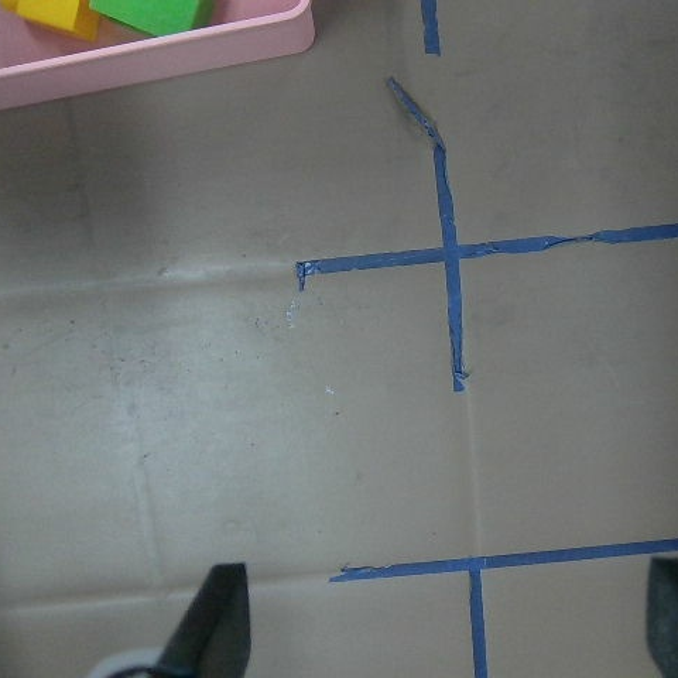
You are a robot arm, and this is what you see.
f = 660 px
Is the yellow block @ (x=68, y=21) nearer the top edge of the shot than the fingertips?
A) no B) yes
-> B
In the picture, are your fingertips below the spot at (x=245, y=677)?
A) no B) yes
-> A
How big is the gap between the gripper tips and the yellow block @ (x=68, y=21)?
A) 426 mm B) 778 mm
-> A
